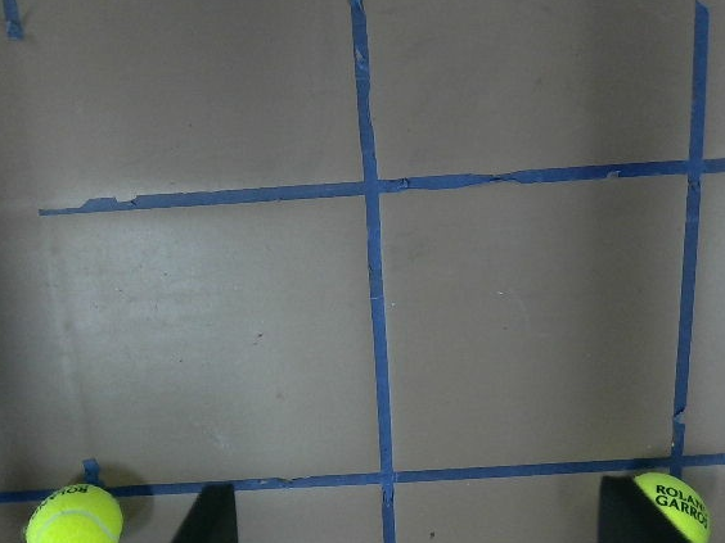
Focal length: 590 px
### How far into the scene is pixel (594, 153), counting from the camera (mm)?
430 millimetres

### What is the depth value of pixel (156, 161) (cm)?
43.8 centimetres

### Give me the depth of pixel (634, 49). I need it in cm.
41.4 centimetres

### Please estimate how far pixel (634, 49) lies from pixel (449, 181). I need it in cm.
15.7 centimetres

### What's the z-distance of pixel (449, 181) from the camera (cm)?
43.6 centimetres

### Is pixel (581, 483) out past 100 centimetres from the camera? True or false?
False

